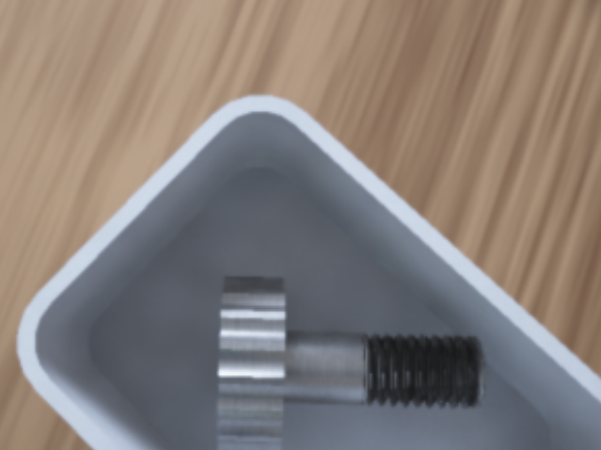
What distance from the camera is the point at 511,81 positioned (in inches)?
10.88

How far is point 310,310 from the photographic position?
10.22 inches

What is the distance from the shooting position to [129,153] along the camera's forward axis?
0.267 metres

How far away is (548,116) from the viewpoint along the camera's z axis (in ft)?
0.903

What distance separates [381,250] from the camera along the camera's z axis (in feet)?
0.805

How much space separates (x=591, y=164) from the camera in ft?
0.898

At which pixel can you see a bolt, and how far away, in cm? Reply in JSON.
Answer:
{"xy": [323, 368], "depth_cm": 22.4}

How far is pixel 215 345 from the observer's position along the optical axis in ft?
0.842

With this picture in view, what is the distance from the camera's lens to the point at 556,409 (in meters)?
0.239
